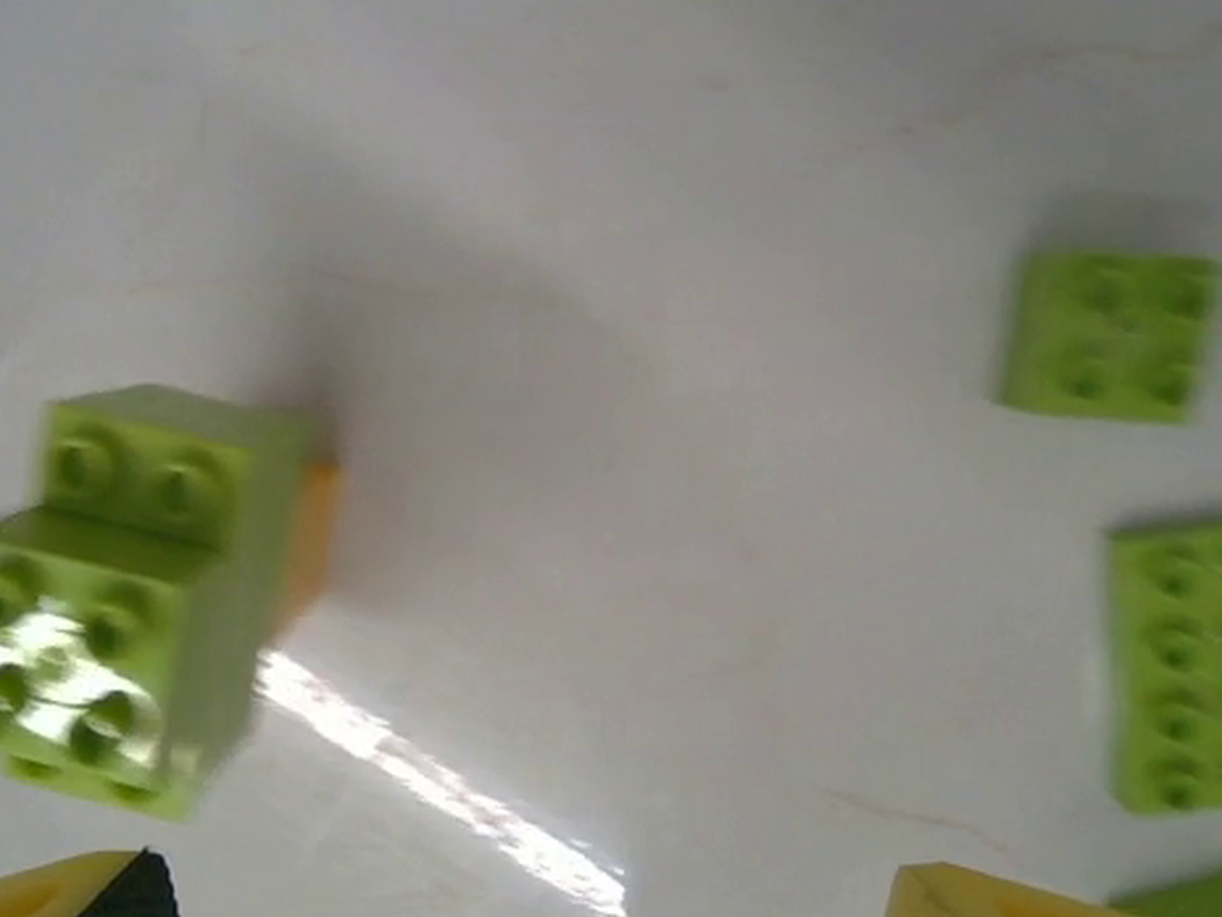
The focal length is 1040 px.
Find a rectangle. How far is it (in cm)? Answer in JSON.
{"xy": [1196, 665], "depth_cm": 21.4}
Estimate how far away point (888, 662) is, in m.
0.23
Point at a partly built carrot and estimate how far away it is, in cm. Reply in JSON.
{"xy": [111, 591], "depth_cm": 13.9}
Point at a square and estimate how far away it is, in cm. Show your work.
Position in the image: (1112, 335)
Edges: (1102, 417), (1117, 252)
Size in pixels = sqrt((1117 - 1102)^2 + (417 - 252)^2) = 166 px
True size: about 3.1 cm
Distance = focal length * true size / size in pixels = 1040 * 3.1 / 166 = 19.4 cm
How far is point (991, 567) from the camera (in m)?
0.23
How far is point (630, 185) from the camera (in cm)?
21.4
